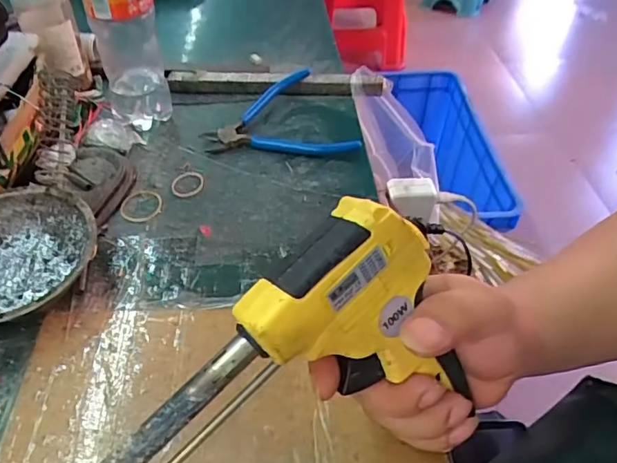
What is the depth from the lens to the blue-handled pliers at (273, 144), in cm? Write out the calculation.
Edges: (213, 141), (360, 141)
Real size across the line of sight ≈ 14.9 cm
Size in pixels = 360 - 213 = 147 px
Focal length ≈ 520 px
Distance from the camera = focal length * real size / size in pixels = 520 * 14.9 / 147 = 52.7 cm
